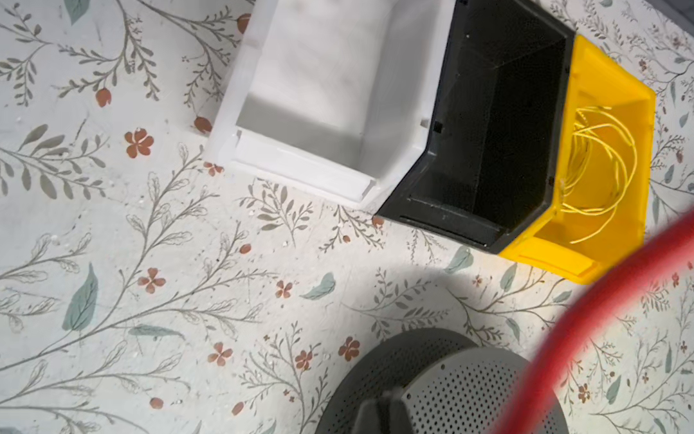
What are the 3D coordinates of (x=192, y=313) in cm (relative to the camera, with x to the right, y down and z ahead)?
(-9.7, 5.6, 29.0)

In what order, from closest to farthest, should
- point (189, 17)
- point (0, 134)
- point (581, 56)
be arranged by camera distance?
point (0, 134)
point (189, 17)
point (581, 56)

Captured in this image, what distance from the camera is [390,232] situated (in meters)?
0.350

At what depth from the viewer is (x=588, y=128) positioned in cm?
38.2

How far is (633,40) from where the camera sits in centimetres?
49.6

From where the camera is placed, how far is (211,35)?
0.292 m

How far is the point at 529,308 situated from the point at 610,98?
204mm

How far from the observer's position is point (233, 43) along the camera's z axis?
11.71 inches

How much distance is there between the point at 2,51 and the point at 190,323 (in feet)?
0.586

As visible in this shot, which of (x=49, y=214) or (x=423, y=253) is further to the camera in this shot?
(x=423, y=253)

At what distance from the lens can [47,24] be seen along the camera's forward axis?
10.06 inches

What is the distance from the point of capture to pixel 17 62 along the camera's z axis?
0.250 metres

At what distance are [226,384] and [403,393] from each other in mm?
116

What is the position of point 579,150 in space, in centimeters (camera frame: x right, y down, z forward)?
(24.2, -6.5, 42.6)

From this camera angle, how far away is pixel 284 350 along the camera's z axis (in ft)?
1.035

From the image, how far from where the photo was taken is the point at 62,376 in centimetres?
26.3

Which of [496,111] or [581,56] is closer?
[581,56]

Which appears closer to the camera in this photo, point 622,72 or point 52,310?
point 52,310

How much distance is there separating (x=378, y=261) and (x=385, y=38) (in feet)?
0.554

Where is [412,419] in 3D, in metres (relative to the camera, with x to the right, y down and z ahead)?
(0.043, 0.118, 0.282)

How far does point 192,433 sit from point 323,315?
0.344 feet

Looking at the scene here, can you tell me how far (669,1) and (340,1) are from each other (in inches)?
21.13

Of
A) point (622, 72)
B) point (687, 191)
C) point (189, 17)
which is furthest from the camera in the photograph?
point (687, 191)
